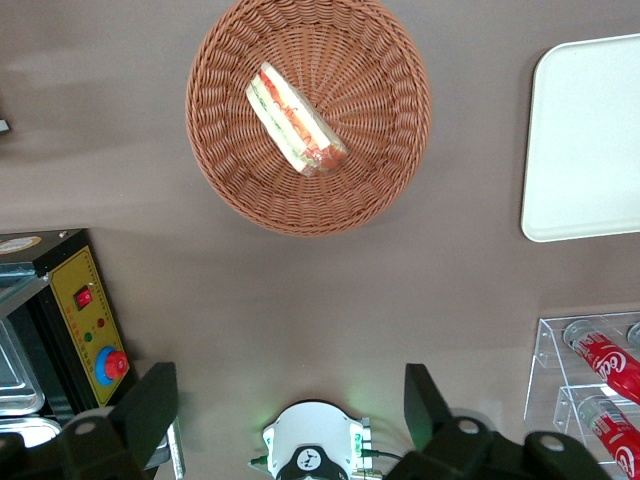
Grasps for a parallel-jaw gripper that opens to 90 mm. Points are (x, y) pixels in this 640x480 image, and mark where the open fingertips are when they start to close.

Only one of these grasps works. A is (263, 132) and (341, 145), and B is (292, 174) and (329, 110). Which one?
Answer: B

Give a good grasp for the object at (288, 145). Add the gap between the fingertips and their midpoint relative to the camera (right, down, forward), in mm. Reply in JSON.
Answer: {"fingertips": [[275, 154], [319, 107]], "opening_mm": 71, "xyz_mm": [-28, -125, 424]}

